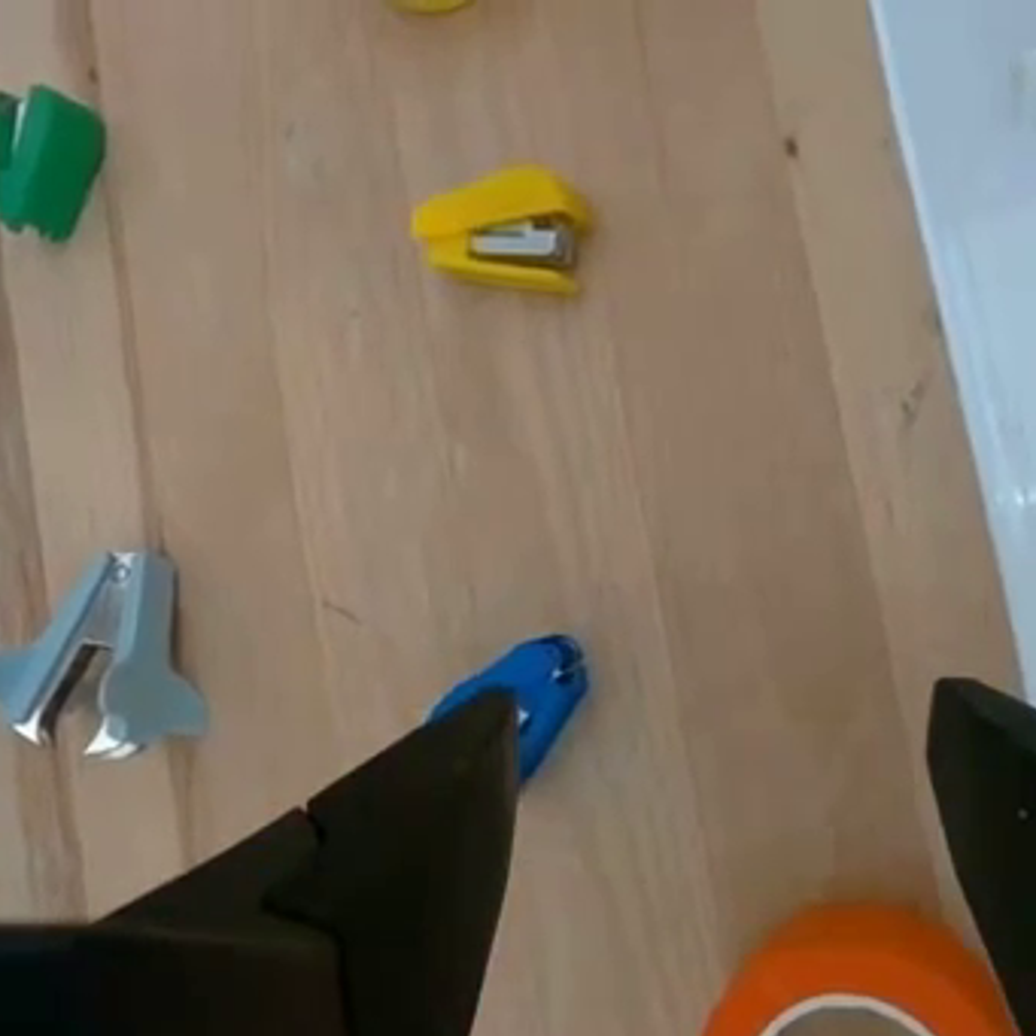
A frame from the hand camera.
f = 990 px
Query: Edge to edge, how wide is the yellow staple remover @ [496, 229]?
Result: 2.5 cm
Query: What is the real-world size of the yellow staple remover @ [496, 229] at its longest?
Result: 3.8 cm
